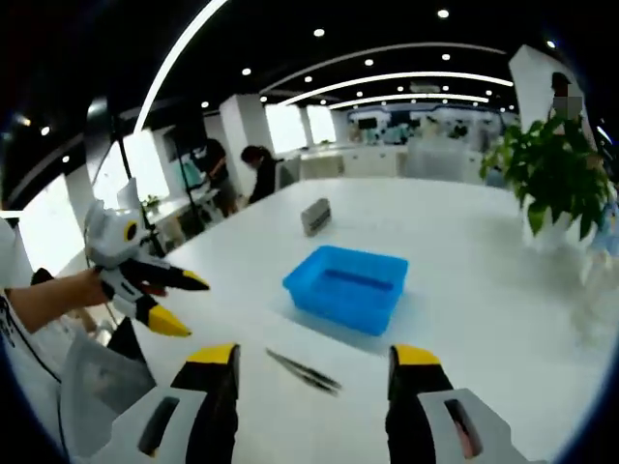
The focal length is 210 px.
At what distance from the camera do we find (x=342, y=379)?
20.8cm

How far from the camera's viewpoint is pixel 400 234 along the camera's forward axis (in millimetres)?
467

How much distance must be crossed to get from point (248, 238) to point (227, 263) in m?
0.138

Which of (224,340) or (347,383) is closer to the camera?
(347,383)

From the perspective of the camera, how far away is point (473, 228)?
16.38 inches

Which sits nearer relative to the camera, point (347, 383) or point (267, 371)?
point (347, 383)

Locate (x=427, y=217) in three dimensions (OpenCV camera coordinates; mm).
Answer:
(329, -84, 515)

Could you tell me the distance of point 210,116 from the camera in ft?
12.120

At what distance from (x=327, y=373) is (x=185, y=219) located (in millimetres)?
2745

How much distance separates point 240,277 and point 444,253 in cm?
45.1

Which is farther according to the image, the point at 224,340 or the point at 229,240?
the point at 229,240

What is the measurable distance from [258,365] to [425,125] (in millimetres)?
5853

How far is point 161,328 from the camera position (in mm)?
150

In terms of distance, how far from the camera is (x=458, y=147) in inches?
45.06

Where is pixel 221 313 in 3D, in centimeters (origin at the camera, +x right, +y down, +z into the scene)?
(-17.1, 12.6, 34.7)

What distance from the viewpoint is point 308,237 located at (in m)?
0.552

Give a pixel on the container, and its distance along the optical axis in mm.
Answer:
[348,284], 354 mm

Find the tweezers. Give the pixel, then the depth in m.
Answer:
(302, 371), 0.227 m

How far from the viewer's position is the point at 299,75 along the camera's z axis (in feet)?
11.020
